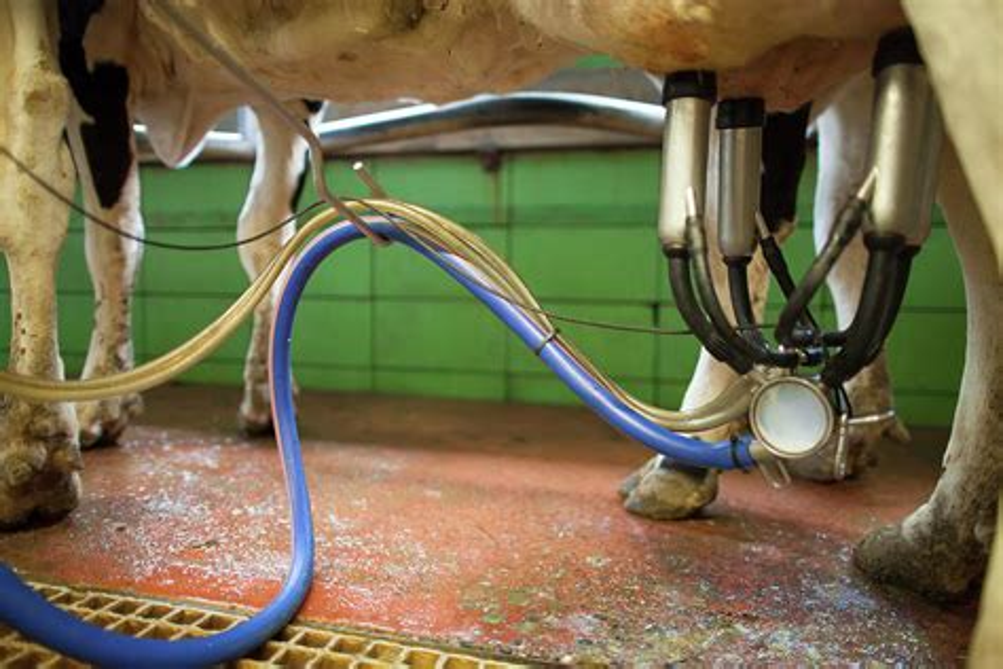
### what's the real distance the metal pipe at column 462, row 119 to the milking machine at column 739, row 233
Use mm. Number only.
1047

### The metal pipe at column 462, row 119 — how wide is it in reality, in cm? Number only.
5.0

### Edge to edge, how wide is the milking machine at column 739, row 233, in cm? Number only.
22.7

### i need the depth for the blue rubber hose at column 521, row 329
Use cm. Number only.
104.2

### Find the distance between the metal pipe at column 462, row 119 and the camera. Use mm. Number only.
1795

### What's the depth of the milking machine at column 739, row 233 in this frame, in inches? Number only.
33.3

